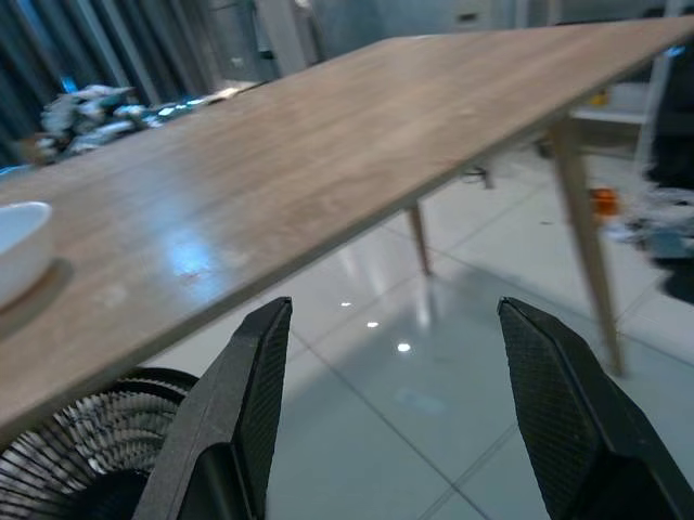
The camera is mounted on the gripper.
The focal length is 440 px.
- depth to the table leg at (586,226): 68 cm
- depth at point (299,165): 48 cm
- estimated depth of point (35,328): 33 cm
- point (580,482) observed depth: 7 cm
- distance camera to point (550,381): 8 cm
